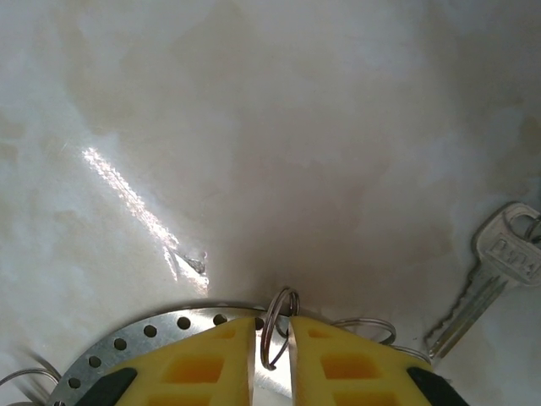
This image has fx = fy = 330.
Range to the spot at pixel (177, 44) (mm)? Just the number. 89
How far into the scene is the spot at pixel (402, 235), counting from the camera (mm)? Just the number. 98
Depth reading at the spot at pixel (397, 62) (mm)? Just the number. 88
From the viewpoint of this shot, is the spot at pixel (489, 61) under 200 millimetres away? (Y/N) Y.
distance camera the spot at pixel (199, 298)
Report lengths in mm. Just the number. 105
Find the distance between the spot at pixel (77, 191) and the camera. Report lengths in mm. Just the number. 99
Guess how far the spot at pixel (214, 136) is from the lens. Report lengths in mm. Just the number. 94
